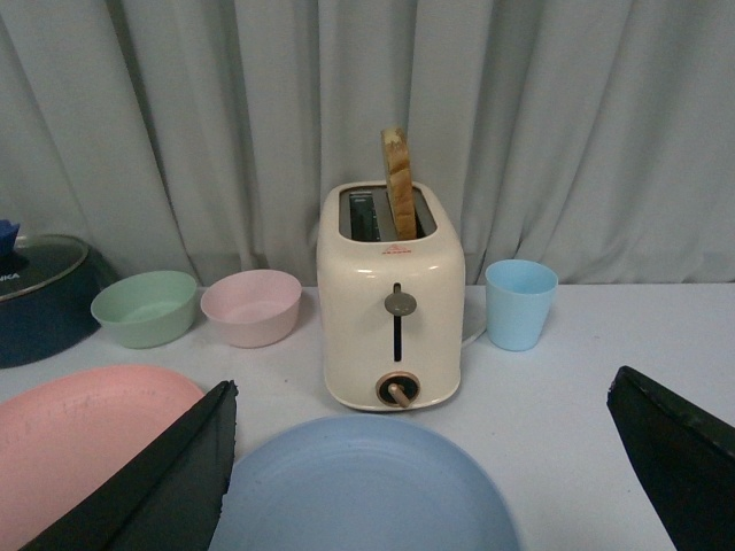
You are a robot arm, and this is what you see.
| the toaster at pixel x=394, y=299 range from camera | 13.6 in |
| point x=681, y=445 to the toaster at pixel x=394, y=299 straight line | 10.7 in |
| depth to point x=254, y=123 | 19.2 in |
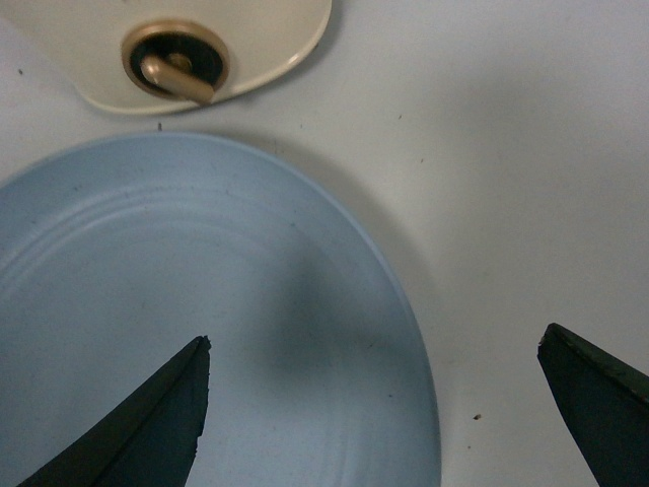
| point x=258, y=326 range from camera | 6.3 in |
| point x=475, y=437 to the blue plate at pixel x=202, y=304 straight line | 4.5 in |
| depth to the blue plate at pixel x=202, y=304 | 6.5 in |
